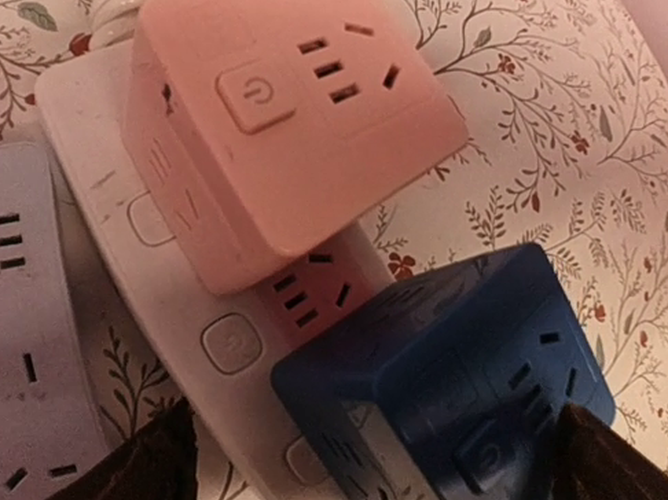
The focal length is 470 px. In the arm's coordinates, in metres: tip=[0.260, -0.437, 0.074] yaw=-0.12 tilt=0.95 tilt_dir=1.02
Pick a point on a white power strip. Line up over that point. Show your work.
White power strip: pixel (219, 346)
Where the gripper would land: (374, 436)
Error right in the image ≈ -0.027 m
Error up in the image ≈ 0.020 m
Image right, in the arm's axes = (cos(yaw), sin(yaw)) = (cos(-0.12), sin(-0.12)) = (0.993, -0.120)
Image up, in the arm's axes = (-sin(yaw), cos(yaw)) = (0.120, 0.993)
Move = error right × image right + error up × image up = -0.027 × (0.993, -0.120) + 0.020 × (0.120, 0.993) = (-0.024, 0.023) m
Goal = tip + move = (0.260, -0.437) + (-0.024, 0.023) = (0.236, -0.414) m
Length of the move = √((-0.024)² + 0.023²) = 0.033 m
Lined up already (within 0.02 m)? 0.033 ≥ 0.02, so no
